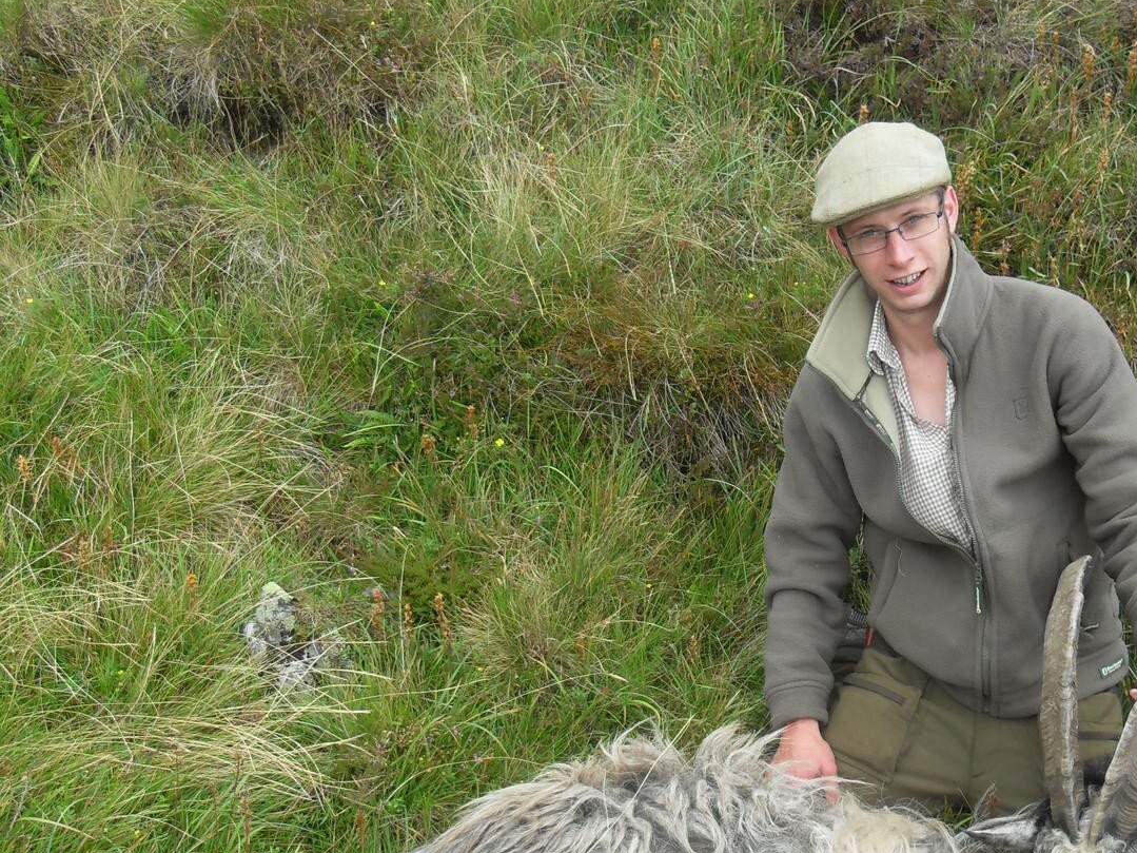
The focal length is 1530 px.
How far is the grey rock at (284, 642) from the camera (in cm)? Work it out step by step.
Edges: (260, 589), (346, 661)
Real size ≈ 31.6 cm
Apparent size = √((346 - 260)² + (661 - 589)²) = 112 px
Depth = focal length × real size / apparent size = 1530 × 31.6 / 112 = 431.7 cm
